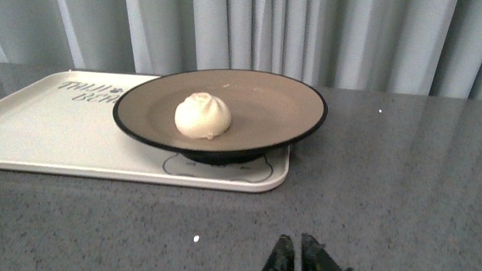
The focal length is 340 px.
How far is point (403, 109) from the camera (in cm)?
51.9
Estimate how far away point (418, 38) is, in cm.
53.5
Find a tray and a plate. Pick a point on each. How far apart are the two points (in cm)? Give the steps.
Tray: pixel (55, 128), depth ≈ 41.8 cm
Plate: pixel (275, 109), depth ≈ 42.3 cm
Gap in the image plane ≈ 27.6 cm
Depth gap = 42.3 - 41.8 = 0.5 cm
Straight-line distance = √(gap in the image plane² + depth gap²) = √(27.6² + 0.5²) = 27.6 cm
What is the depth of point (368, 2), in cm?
50.0
